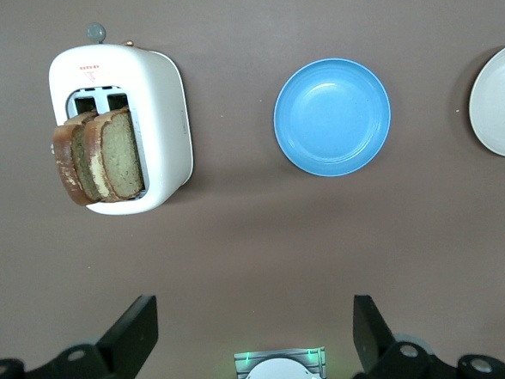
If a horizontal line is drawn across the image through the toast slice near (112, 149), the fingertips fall below it.
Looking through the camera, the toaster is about 40.9 centimeters away.
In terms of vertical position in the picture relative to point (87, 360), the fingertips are further up.
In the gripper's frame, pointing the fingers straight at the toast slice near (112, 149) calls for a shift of 18.6 centimeters to the left and 7.4 centimeters up.
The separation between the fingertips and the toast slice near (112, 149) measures 30.8 centimeters.
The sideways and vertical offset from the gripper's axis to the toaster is 20.4 centimeters to the left and 16.2 centimeters up.
